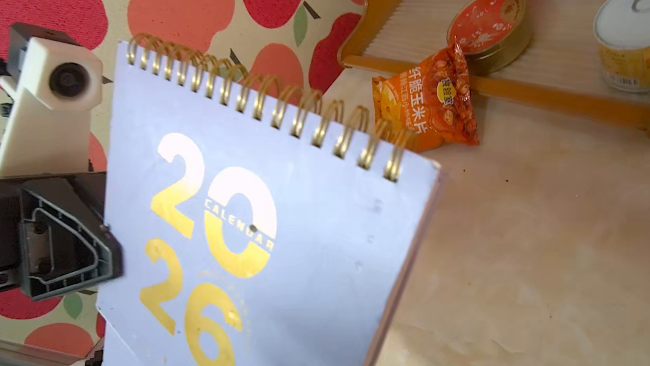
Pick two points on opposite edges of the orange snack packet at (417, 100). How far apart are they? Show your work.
True size: about 12.8 cm
Endpoints: (375, 107), (469, 92)
Apparent size = sqrt((469 - 375)^2 + (107 - 92)^2) = 95 px
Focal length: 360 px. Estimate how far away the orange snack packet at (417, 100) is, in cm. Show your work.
Depth = focal length * true size / apparent size = 360 * 12.8 / 95 = 48.5 cm
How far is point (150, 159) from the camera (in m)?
0.154
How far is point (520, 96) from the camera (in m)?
0.406
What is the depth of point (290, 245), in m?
0.115
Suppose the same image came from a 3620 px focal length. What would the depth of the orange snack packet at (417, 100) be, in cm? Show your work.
Depth = focal length * true size / apparent size = 3620 * 12.8 / 95 = 487.7 cm
